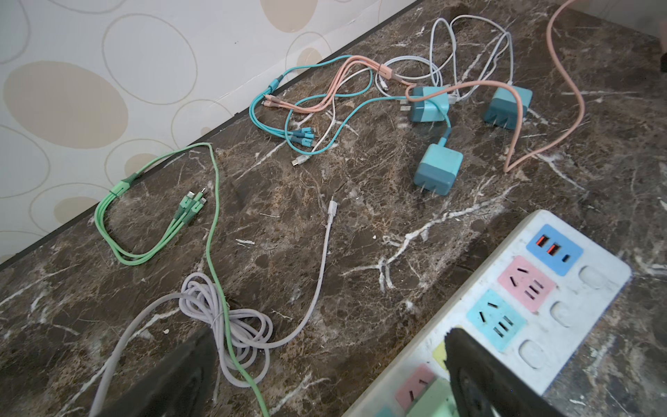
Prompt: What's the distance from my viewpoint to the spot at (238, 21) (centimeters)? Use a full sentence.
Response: The distance from the camera to the spot at (238, 21) is 34.2 cm.

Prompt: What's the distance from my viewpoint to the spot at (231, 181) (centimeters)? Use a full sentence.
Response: The distance from the camera to the spot at (231, 181) is 33.2 cm.

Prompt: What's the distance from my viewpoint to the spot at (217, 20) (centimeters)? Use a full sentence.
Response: The distance from the camera to the spot at (217, 20) is 32.8 cm.

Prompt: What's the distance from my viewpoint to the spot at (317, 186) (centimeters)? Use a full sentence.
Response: The distance from the camera to the spot at (317, 186) is 30.7 cm.

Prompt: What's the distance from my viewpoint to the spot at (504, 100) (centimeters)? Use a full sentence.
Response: The distance from the camera to the spot at (504, 100) is 29.2 cm.

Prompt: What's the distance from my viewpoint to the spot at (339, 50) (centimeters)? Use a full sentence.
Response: The distance from the camera to the spot at (339, 50) is 44.9 cm.

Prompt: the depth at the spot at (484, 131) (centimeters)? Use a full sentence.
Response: As far as I can tell, the spot at (484, 131) is 30.9 cm from the camera.

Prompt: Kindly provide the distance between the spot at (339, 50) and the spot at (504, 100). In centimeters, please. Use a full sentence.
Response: The distance of the spot at (339, 50) from the spot at (504, 100) is about 30.0 cm.

